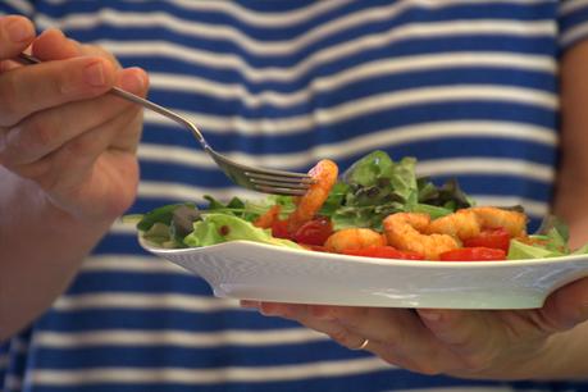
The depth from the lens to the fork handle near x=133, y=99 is 28.7in.
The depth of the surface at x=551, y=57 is 39.1in.
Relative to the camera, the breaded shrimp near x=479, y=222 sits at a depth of 30.0in.
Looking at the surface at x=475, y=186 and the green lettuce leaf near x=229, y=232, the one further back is the surface at x=475, y=186.
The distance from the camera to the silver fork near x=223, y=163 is 29.8in.
